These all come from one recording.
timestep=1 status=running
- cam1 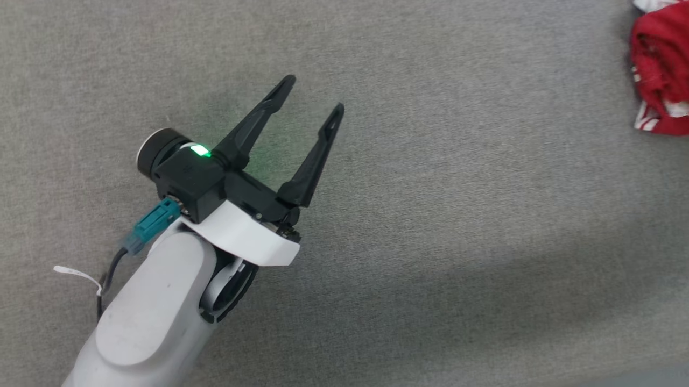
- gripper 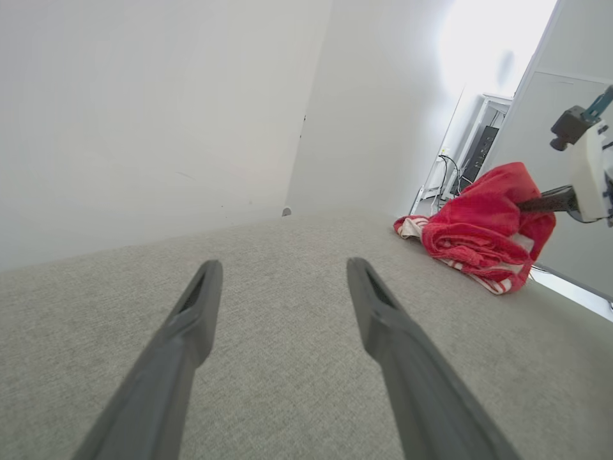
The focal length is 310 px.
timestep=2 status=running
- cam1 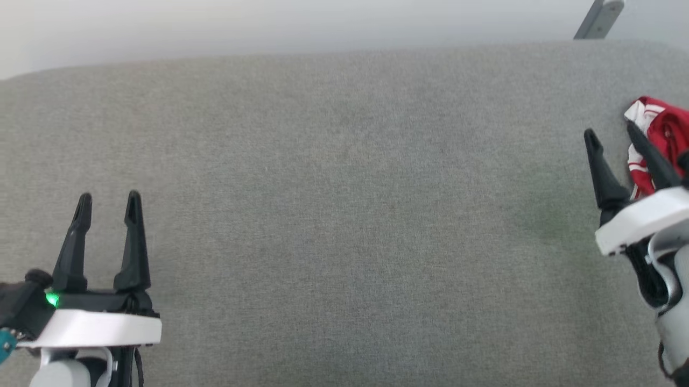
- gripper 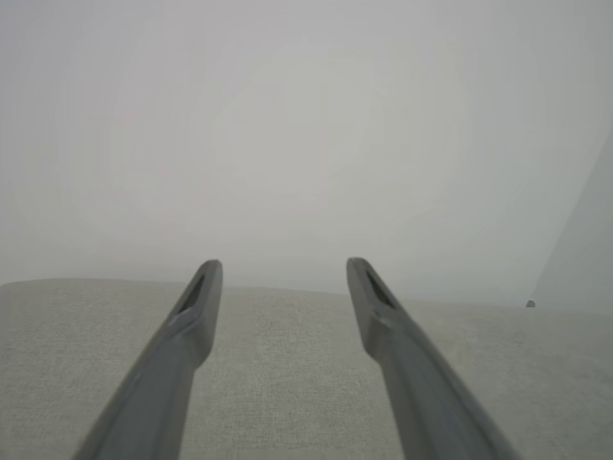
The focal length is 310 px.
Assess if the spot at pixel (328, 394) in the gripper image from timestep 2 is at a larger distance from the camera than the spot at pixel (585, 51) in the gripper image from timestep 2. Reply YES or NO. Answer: NO
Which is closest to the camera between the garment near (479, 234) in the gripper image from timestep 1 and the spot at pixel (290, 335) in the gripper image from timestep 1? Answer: the spot at pixel (290, 335) in the gripper image from timestep 1
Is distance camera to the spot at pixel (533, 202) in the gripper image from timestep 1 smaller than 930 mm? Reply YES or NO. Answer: YES
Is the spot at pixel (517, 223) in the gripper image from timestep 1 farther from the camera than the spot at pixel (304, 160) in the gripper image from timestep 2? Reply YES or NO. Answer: NO
